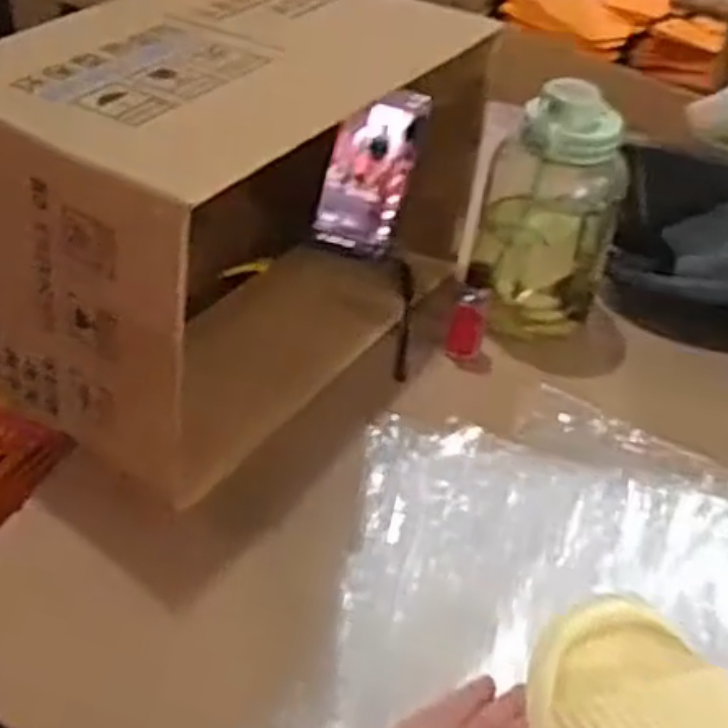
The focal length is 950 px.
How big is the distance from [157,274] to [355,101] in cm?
21.9

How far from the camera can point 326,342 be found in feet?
2.65

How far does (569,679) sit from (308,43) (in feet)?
1.54

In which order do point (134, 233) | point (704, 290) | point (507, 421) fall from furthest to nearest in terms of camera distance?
1. point (704, 290)
2. point (507, 421)
3. point (134, 233)

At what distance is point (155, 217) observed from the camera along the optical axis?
0.54 m

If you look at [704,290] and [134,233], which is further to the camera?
[704,290]

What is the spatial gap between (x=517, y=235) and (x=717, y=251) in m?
0.18

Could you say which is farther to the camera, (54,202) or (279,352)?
(279,352)

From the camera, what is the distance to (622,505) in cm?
66.7

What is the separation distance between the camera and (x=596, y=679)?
0.52 metres

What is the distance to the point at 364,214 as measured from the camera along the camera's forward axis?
34.43 inches

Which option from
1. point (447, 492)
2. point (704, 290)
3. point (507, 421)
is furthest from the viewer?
point (704, 290)

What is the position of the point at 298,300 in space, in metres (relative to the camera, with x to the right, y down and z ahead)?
(-0.058, -0.057, 0.829)

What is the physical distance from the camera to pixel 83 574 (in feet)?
2.19

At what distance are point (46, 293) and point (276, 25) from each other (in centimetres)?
29.5

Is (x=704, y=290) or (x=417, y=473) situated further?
(x=704, y=290)

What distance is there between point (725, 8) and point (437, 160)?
85.4 centimetres

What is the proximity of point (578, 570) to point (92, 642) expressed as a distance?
1.083 feet

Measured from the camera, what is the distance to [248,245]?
0.84 meters

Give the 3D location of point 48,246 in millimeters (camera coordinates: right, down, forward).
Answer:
(-211, -77, 603)

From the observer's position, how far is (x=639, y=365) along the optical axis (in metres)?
0.85

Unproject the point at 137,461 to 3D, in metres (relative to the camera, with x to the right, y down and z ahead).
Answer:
(-0.157, 0.066, 0.654)

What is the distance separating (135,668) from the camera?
70.8cm
